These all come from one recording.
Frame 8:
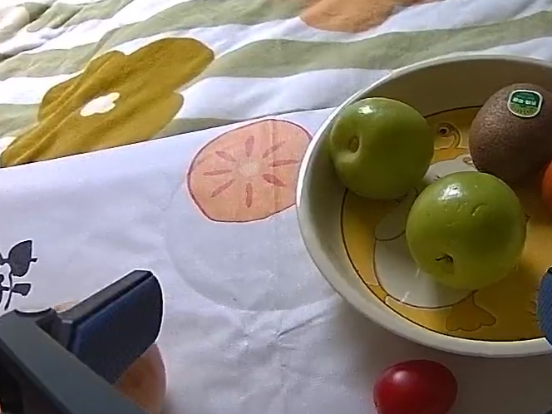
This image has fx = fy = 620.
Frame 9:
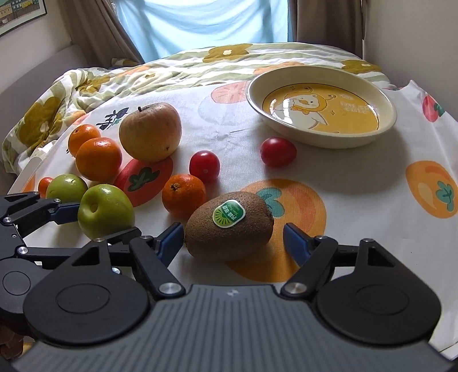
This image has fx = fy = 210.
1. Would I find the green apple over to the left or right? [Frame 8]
right
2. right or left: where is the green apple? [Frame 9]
left
